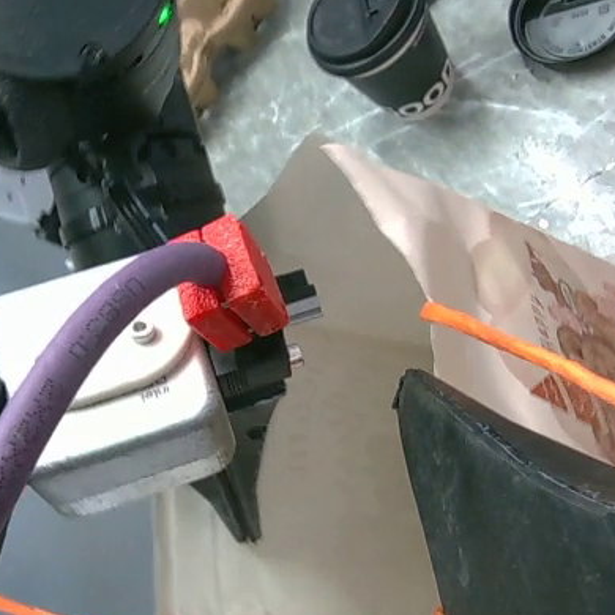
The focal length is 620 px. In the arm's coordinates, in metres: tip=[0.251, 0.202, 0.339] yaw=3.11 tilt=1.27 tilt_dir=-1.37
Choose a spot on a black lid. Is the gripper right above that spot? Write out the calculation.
Black lid: at (371, 2)
Where the gripper would land: (218, 382)
Gap right in the image ≈ -0.044 m (measured parallel to the ground, though from here the point appears right of the landing spot)
Gap up in the image ≈ 0.308 m
Image right, in the arm's axes = (cos(yaw), sin(yaw)) = (cos(3.11), sin(3.11)) = (-1.000, 0.032)
Image up, in the arm's axes = (-sin(yaw), cos(yaw)) = (-0.032, -1.000)
Move = gap right × image right + gap up × image up = -0.044 × (-1.000, 0.032) + 0.308 × (-0.032, -1.000) = (0.034, -0.309) m
Goal = tip + move = (0.251, 0.202) + (0.034, -0.309) = (0.285, -0.107) m
Length of the move = √(0.034² + (-0.309)²) = 0.311 m
Lined up (within 0.02 m)? 0.311 ≥ 0.02, so no
